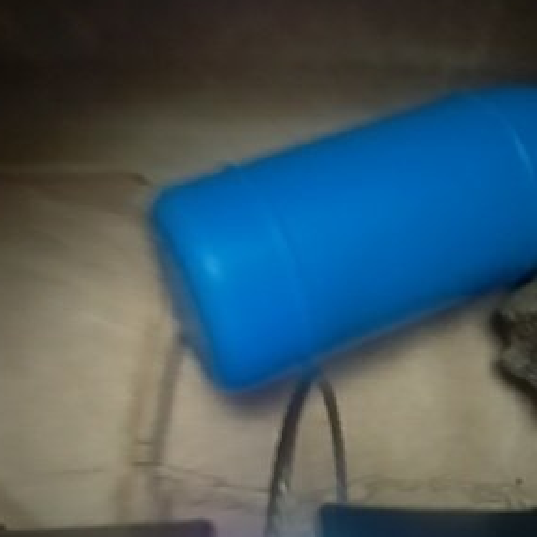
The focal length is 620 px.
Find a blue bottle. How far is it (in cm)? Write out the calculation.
Position in the image: (413, 226)
Edges: (415, 108), (475, 294)
Size in the image = √((475 - 415)² + (294 - 108)²) = 195 px
Real size ≈ 3.1 cm
Depth = focal length · real size / size in the image = 620 · 3.1 / 195 = 9.9 cm
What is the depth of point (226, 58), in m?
0.11
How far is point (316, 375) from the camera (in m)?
0.11
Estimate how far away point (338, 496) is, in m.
0.11
